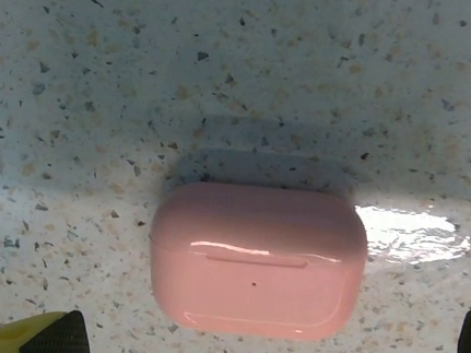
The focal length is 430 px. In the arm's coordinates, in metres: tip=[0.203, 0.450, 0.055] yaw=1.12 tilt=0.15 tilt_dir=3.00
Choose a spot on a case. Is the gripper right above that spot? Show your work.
Case: pixel (259, 260)
Spot straight below the gripper: (276, 273)
Gap right in the picture ≈ -0.004 m
Gap up in the picture ≈ 0.004 m
Picture right, in the arm's axes = (cos(yaw), sin(yaw)) = (cos(1.12), sin(1.12)) = (0.436, 0.900)
Picture up, in the arm's axes = (-sin(yaw), cos(yaw)) = (-0.900, 0.436)
Move = gap right · picture right + gap up · picture up = -0.004 · (0.436, 0.900) + 0.004 · (-0.900, 0.436) = (-0.005, -0.002) m
Goal = tip + move = (0.203, 0.450) + (-0.005, -0.002) = (0.198, 0.448) m
Length of the move = √((-0.005)² + (-0.002)²) = 0.005 m
Lined up (within 0.02 m)? 0.005 < 0.02, so yes
